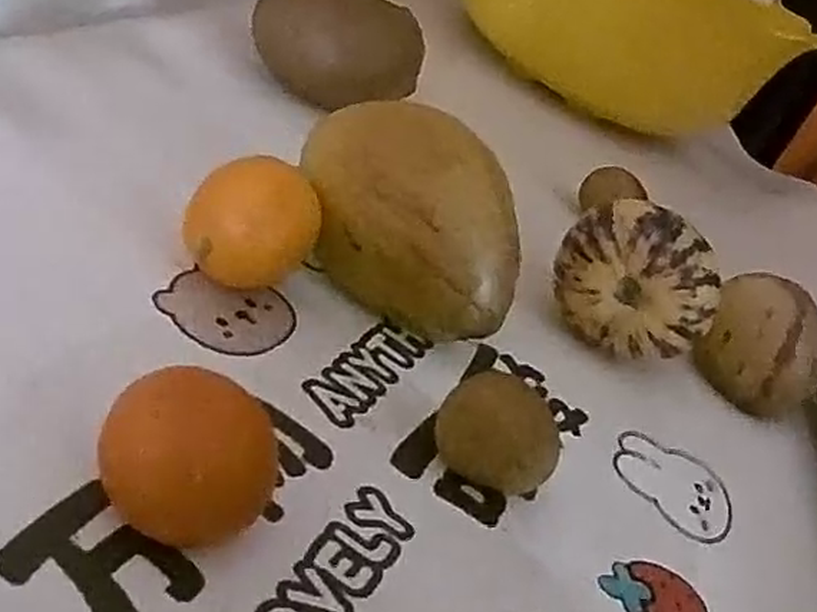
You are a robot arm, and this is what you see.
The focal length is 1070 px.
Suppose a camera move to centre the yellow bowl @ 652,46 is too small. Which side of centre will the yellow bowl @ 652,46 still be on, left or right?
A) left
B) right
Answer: B) right
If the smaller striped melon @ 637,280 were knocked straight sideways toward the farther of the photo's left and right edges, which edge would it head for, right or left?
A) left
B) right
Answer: A) left
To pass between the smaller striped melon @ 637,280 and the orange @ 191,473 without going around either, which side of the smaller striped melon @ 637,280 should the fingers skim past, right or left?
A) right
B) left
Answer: B) left
